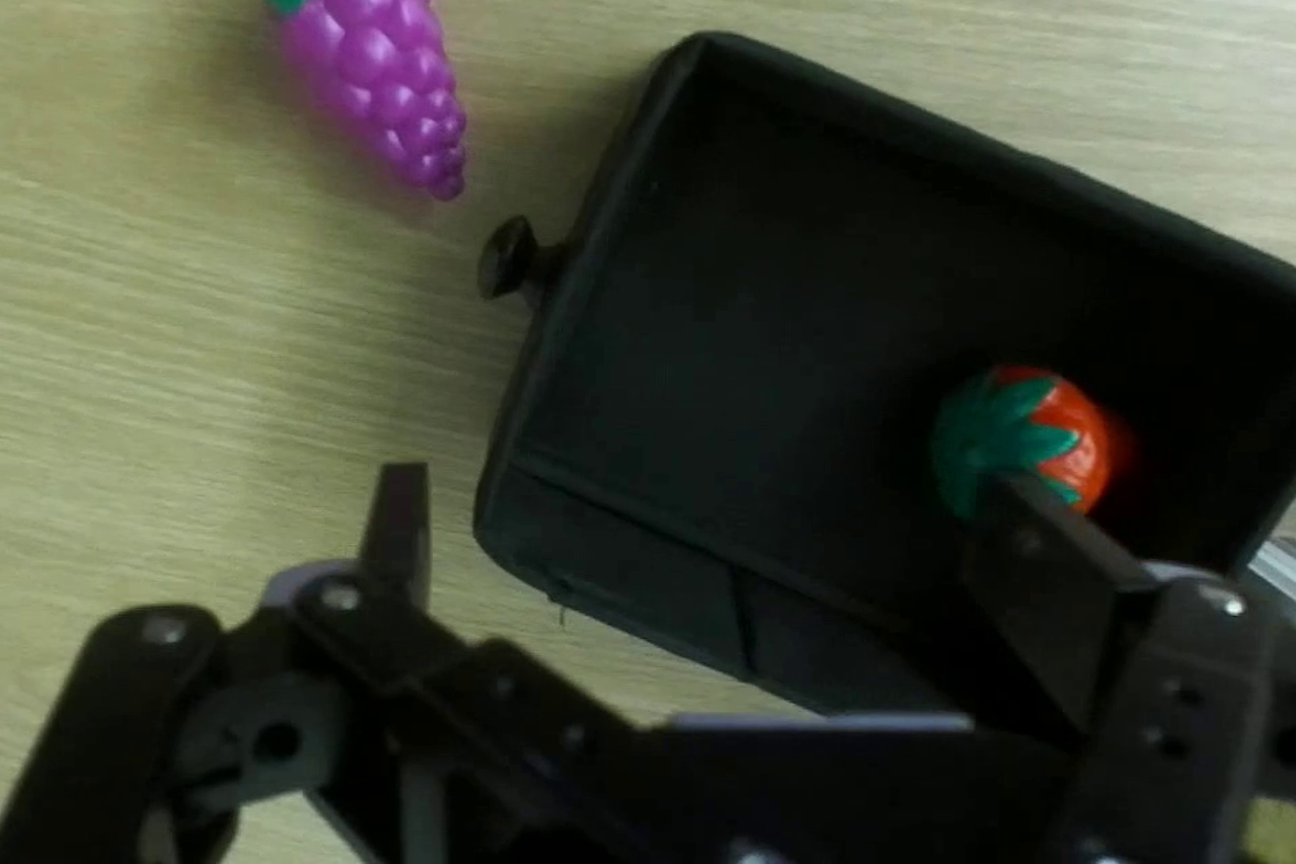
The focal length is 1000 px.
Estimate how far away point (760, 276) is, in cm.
29.0
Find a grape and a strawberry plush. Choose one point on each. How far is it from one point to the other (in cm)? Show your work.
Grape: at (383, 65), depth ~ 24.9 cm
Strawberry plush: at (1036, 433), depth ~ 24.9 cm
Gap in the image plane ~ 18.7 cm
Depth gap = 24.9 - 24.9 = 0.0 cm
Distance = sqrt(gap in the image plane**2 + depth gap**2) = sqrt(18.7**2 + 0.0**2) = 18.7 cm
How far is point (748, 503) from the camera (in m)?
0.309
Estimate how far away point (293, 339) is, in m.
0.317
